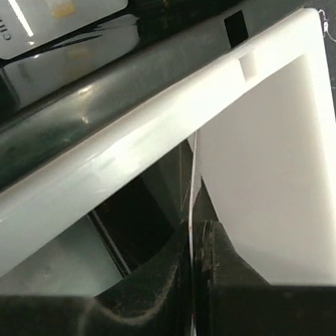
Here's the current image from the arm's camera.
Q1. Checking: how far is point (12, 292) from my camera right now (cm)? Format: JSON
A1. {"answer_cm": 14.6}

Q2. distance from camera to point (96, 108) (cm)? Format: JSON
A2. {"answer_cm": 7.4}

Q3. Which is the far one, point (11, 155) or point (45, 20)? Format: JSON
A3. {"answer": "point (45, 20)"}

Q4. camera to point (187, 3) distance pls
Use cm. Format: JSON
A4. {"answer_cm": 12.0}

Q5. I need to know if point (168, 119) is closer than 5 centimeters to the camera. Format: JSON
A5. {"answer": false}

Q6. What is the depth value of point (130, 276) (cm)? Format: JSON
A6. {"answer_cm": 9.0}

